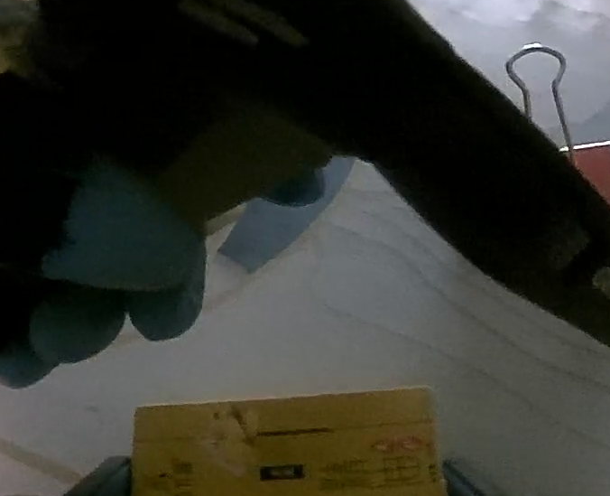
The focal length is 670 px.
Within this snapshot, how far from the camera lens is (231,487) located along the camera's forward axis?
116mm

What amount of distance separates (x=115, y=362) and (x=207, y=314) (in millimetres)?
30

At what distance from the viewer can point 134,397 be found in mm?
173

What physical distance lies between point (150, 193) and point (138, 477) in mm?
57

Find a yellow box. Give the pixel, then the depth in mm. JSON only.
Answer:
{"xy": [291, 471], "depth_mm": 118}

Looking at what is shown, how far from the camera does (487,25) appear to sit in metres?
0.279

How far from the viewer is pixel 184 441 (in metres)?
0.122

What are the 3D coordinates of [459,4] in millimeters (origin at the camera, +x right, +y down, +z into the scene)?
(71, -113, 291)

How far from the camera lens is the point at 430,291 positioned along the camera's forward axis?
0.190 m

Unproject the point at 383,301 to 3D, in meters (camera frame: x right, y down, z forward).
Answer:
(0.022, 0.015, 0.189)

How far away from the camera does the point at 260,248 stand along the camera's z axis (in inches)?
8.04

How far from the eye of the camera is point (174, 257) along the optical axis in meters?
0.100

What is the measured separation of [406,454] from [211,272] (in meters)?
0.099

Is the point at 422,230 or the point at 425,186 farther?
the point at 422,230

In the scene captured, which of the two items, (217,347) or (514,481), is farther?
(217,347)

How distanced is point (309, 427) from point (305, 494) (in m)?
0.013

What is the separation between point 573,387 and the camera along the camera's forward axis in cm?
16.7

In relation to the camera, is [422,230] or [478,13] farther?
[478,13]
